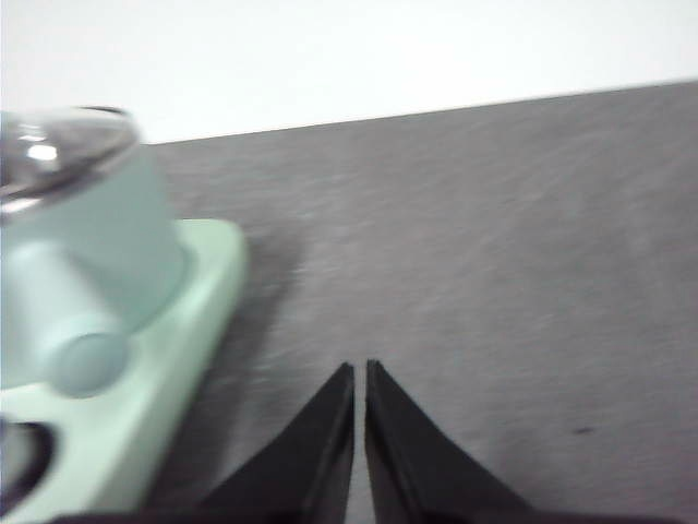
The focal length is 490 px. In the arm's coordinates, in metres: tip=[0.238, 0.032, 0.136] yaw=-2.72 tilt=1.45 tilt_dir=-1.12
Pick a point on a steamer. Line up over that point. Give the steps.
Steamer: at (82, 235)
Where the gripper would land: below the picture
Gap right in the picture ≈ -0.126 m
Gap up in the picture ≈ 0.110 m
Picture right, in the arm's axes = (cos(yaw), sin(yaw)) = (cos(-2.72), sin(-2.72)) = (-0.912, -0.409)
Picture up, in the arm's axes = (-sin(yaw), cos(yaw)) = (0.409, -0.912)
Move = gap right × picture right + gap up × picture up = -0.126 × (-0.912, -0.409) + 0.110 × (0.409, -0.912) = (0.160, -0.049) m
Target = tip + move = (0.238, 0.032) + (0.160, -0.049) = (0.398, -0.017) m
Distance to move = √(0.160² + (-0.049)²) = 0.167 m
Lined up before the move (within 0.02 m)? 0.167 ≥ 0.02, so no
